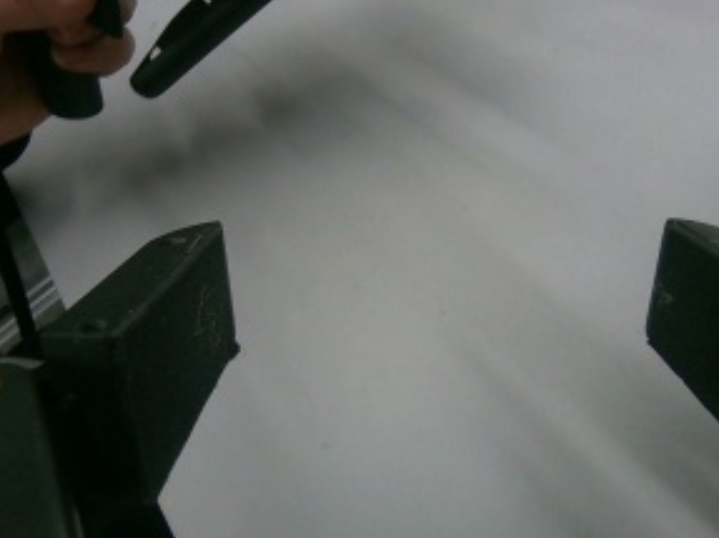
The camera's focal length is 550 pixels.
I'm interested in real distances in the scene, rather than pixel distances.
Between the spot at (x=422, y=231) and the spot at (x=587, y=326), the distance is 2.9 inches.
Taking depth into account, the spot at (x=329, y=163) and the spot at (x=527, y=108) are 3.6 inches apart.
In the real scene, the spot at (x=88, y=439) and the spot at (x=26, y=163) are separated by 13.2 inches, point to point.
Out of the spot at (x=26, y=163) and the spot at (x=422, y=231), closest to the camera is the spot at (x=422, y=231).
